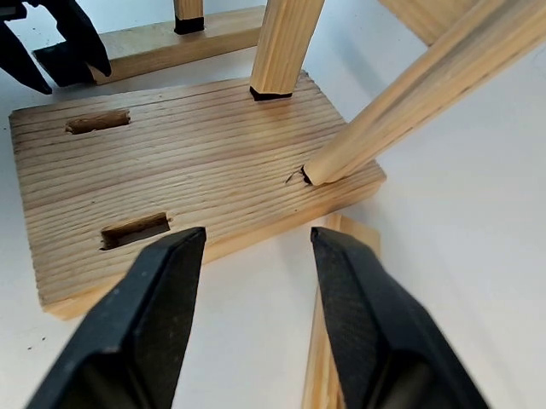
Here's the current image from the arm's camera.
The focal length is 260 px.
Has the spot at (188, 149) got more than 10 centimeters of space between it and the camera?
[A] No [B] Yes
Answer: [B] Yes
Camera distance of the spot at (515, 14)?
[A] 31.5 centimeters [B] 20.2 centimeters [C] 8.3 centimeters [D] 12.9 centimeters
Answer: [C] 8.3 centimeters
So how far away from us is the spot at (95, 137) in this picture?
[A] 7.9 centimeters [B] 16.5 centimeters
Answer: [B] 16.5 centimeters
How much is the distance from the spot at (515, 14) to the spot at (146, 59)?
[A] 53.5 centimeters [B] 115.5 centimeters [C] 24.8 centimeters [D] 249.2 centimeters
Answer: [C] 24.8 centimeters
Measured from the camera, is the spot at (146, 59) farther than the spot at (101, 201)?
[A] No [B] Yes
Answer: [B] Yes
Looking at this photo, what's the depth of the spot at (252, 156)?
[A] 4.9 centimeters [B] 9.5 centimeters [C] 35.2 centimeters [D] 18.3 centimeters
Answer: [D] 18.3 centimeters
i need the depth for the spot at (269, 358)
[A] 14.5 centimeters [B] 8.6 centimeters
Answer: [A] 14.5 centimeters
